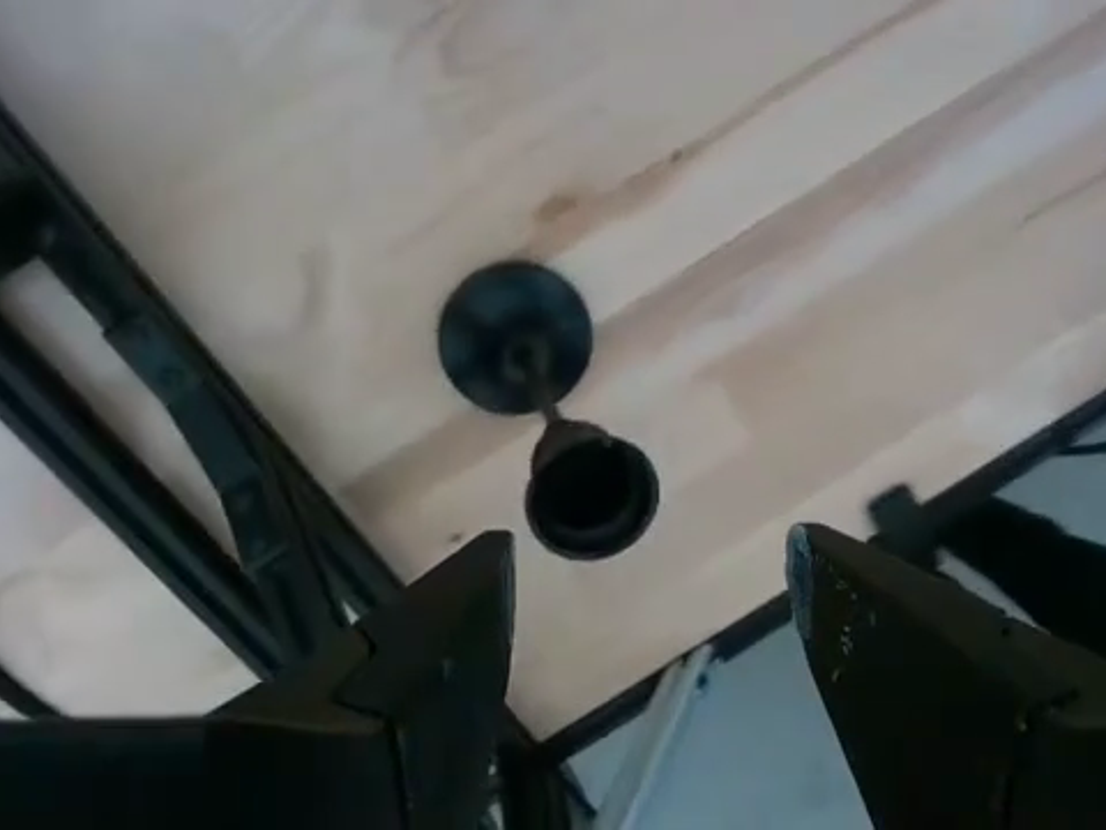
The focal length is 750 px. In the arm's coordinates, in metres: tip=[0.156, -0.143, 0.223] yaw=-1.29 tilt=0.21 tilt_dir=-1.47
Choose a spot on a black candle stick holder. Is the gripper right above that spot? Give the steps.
Black candle stick holder: at (517, 321)
Spot straight below the gripper: (490, 269)
Error right in the picture ~ 0.010 m
Error up in the picture ~ -0.022 m
Picture right, in the arm's axes = (cos(yaw), sin(yaw)) = (cos(-1.29), sin(-1.29)) = (0.277, -0.961)
Picture up, in the arm's axes = (-sin(yaw), cos(yaw)) = (0.961, 0.277)
Move = error right * picture right + error up * picture up = 0.010 * (0.277, -0.961) + (-0.022) * (0.961, 0.277) = (-0.018, -0.016) m
Target = tip + move = (0.156, -0.143) + (-0.018, -0.016) = (0.138, -0.159) m
Distance to move = sqrt((-0.018)**2 + (-0.016)**2) = 0.024 m
Lined up (within 0.02 m)? 0.024 >= 0.02, so no
